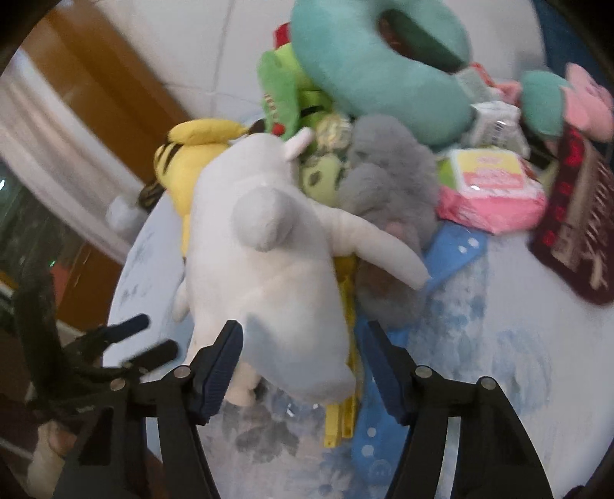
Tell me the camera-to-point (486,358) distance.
About 137 mm from the camera.
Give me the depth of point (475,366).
It's roughly 140 mm from the lens.
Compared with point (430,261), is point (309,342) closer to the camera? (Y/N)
Y
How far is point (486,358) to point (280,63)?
Around 385 mm, point to point.
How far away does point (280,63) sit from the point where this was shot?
221 mm, roughly.
